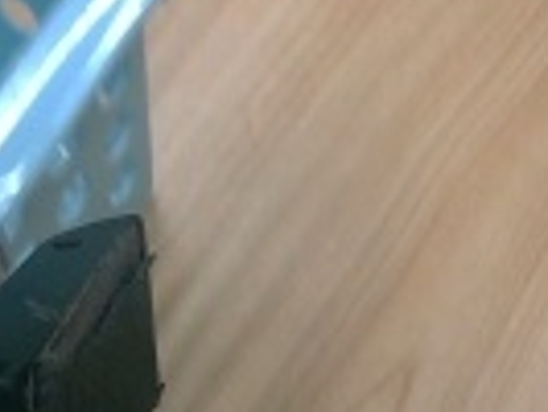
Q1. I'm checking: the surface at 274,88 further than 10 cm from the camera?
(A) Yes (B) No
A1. (A) Yes

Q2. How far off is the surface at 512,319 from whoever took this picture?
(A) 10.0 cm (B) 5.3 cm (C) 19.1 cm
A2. (C) 19.1 cm

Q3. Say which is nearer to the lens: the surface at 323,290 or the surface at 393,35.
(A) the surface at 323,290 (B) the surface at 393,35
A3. (A) the surface at 323,290

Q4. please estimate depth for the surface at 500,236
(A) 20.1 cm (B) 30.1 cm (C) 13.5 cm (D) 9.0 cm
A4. (A) 20.1 cm

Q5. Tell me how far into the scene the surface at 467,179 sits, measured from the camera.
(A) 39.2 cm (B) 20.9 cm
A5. (B) 20.9 cm

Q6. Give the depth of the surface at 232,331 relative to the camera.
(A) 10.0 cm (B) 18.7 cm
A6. (B) 18.7 cm

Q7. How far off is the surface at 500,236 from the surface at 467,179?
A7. 1.7 cm

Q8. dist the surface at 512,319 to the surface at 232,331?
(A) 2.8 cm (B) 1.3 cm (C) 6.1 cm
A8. (C) 6.1 cm

